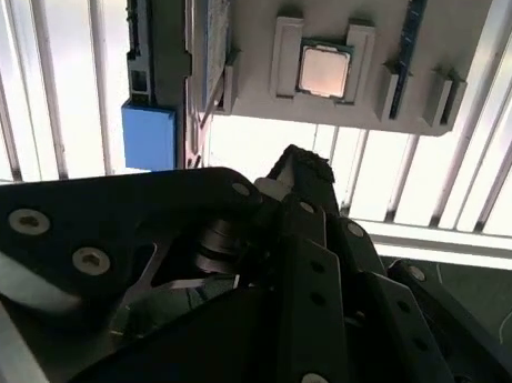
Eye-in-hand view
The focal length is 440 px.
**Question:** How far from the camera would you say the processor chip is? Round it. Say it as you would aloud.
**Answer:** twelve inches

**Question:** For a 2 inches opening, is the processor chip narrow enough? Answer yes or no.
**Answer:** yes

